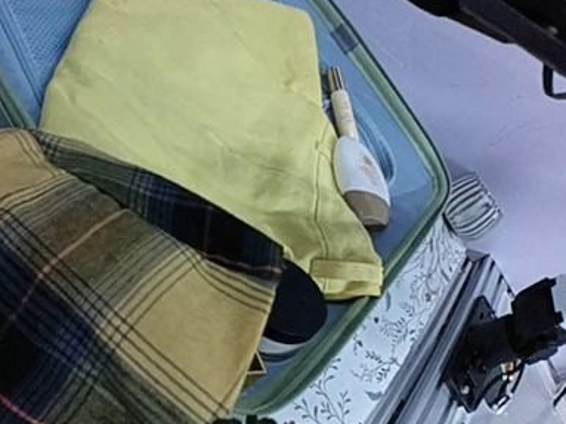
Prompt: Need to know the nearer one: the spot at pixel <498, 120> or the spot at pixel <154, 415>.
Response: spot at pixel <154, 415>

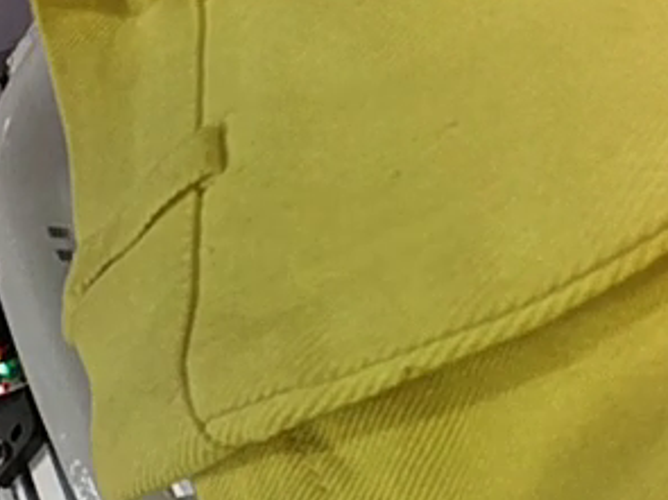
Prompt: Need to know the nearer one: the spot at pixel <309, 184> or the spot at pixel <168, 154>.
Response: spot at pixel <309, 184>

